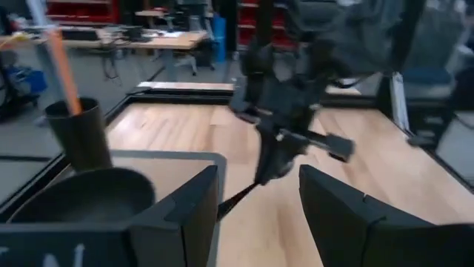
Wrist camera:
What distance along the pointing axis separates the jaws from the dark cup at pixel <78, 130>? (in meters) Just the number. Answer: 0.238
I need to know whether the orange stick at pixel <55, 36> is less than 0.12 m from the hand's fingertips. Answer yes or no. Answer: no
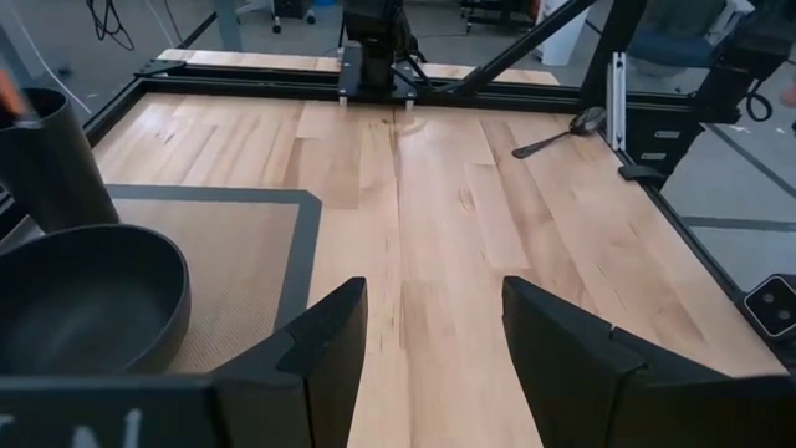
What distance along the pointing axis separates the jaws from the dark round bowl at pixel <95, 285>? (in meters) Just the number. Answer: 0.185
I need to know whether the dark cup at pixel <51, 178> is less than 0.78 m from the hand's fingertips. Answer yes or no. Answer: yes
